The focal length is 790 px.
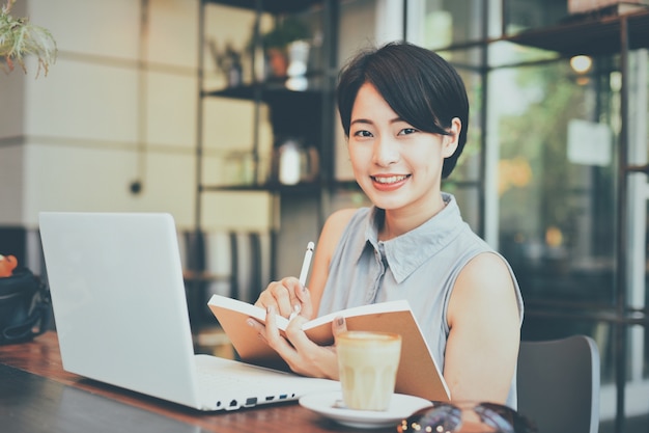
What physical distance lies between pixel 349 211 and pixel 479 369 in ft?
2.13

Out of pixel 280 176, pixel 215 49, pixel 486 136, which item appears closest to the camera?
pixel 486 136

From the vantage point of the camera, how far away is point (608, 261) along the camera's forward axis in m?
5.63

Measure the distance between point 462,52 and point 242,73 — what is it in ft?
4.61

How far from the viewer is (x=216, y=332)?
506cm

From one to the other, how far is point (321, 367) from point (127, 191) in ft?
13.6

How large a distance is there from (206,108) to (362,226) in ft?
12.8

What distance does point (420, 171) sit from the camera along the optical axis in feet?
4.85

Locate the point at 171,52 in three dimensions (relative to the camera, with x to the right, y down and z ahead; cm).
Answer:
(-104, -111, 536)

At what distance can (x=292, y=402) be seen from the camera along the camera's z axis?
45.8 inches

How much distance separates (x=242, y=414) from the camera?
1.08m

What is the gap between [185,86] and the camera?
213 inches

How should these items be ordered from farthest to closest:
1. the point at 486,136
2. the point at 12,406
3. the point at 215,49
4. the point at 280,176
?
the point at 215,49 → the point at 280,176 → the point at 486,136 → the point at 12,406

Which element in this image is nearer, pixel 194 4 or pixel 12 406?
pixel 12 406

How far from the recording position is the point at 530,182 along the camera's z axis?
6.22m

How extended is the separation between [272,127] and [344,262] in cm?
318

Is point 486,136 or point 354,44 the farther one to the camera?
point 354,44

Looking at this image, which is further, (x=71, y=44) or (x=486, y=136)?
(x=71, y=44)

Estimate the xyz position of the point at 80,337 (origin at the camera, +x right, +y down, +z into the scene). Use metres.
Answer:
(-0.39, 0.19, 1.26)

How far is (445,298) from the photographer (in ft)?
4.62

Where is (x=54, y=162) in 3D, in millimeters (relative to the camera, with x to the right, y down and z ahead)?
(-1676, -334, 4910)

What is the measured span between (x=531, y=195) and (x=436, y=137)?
16.2 ft

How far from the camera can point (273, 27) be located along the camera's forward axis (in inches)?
184
